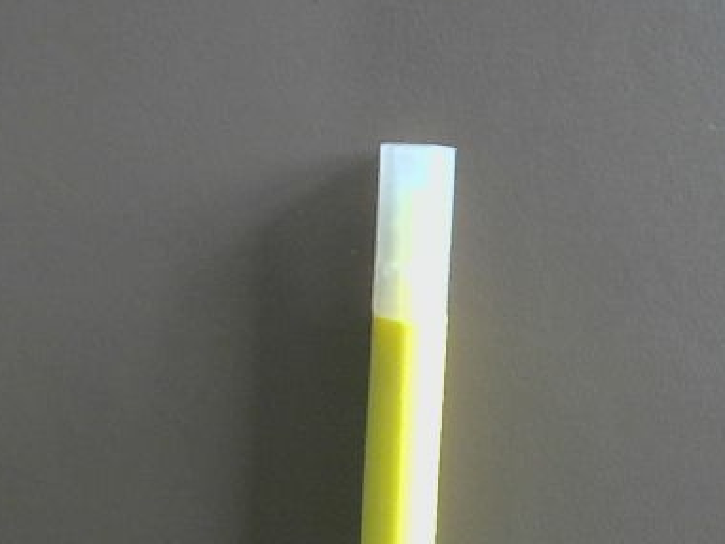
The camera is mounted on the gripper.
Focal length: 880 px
### camera to point 722,302 distance pls
Approximately 18.7 cm.

### Taking depth into account, what's the distance between point 722,302 and point 446,23?
Looks like 8.5 cm.

### Less than 10 cm between the lens and point 446,23? Write 1 for yes and 0 for no.
0

### What's the length of the vector from point 331,315 to point 82,215?
Close to 5.6 cm.

### Give me the range from the camera to point 111,74.
Depth: 18.7 cm.

